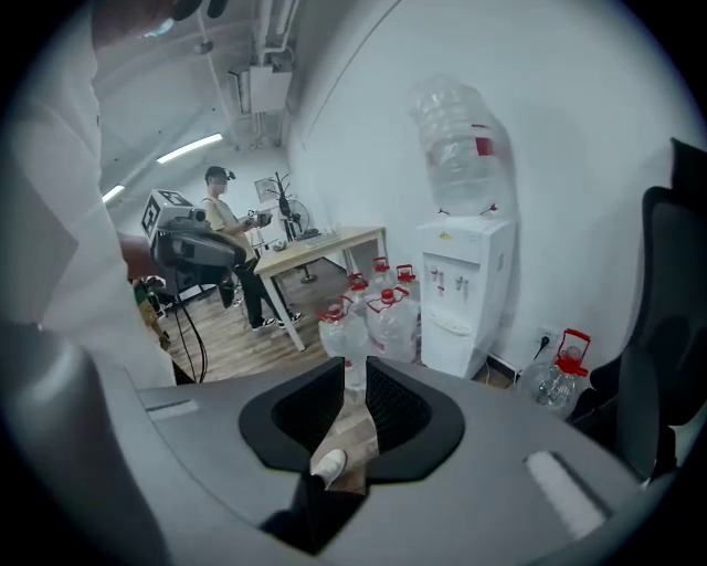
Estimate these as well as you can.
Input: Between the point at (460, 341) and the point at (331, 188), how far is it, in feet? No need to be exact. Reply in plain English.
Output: It comes to 7 feet.
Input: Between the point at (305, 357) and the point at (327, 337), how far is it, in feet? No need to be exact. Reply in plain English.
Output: It comes to 2 feet.
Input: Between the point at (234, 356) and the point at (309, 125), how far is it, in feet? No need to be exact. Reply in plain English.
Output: It comes to 10 feet.
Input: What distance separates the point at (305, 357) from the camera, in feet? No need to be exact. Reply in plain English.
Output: It's about 4 feet away.
